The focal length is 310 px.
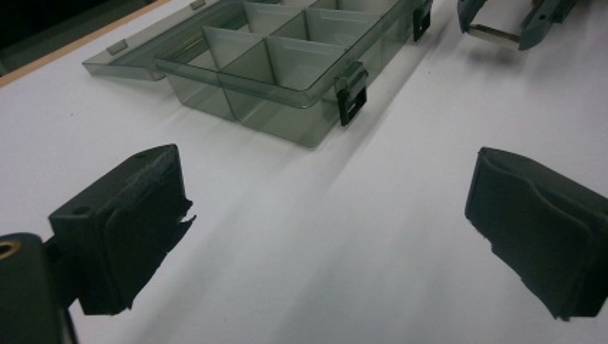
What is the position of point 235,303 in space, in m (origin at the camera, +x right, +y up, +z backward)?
(-0.029, -0.055, -0.131)

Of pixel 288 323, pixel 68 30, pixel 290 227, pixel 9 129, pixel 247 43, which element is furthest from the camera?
pixel 68 30

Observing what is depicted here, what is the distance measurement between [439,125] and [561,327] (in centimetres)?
11.5

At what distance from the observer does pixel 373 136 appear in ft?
0.622

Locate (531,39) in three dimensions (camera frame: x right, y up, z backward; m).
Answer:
(0.139, 0.081, -0.189)

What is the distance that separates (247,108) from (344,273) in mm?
117

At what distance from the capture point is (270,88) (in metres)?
0.166

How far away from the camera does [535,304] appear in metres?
0.114

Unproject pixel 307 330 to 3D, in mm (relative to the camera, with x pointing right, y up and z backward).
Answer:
(1, -61, -119)

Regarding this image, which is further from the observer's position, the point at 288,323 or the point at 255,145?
the point at 255,145

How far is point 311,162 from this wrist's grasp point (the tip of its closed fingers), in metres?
0.071

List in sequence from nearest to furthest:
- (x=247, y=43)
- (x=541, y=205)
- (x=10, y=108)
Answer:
(x=541, y=205)
(x=247, y=43)
(x=10, y=108)

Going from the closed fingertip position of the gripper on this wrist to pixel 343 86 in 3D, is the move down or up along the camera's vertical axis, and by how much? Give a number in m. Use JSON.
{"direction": "up", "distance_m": 0.050}

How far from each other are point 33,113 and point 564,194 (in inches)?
14.26

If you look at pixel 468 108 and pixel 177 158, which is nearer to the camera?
pixel 177 158

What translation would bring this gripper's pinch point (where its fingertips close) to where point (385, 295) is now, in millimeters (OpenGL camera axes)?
(23, -47, -12)

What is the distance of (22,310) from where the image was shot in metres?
0.044

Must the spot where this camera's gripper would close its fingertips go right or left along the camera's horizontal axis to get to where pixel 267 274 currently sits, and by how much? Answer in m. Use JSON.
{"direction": "left", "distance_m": 0.026}

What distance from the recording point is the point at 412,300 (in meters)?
0.121

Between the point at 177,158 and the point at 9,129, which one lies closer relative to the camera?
the point at 177,158

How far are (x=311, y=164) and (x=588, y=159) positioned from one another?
0.460 ft

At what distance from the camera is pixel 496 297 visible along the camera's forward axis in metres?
0.117

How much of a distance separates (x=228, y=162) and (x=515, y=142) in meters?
0.165

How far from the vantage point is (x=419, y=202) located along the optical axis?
0.152m

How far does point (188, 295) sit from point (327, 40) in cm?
20.1

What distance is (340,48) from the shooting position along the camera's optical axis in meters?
0.182

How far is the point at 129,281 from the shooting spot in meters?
0.066
